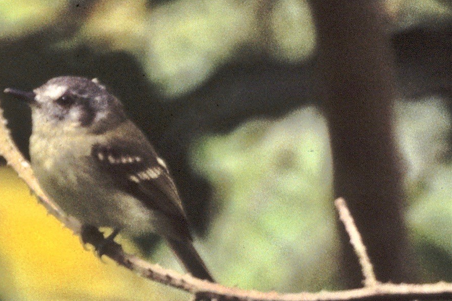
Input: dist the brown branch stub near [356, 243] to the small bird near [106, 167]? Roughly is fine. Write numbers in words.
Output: twelve centimetres
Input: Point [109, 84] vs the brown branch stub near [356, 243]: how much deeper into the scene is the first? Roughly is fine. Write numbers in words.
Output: nine centimetres
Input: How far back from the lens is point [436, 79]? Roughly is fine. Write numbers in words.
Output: forty-three centimetres
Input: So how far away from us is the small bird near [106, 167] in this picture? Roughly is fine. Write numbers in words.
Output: forty-four centimetres
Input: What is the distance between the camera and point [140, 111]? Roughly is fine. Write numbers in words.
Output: forty-four centimetres
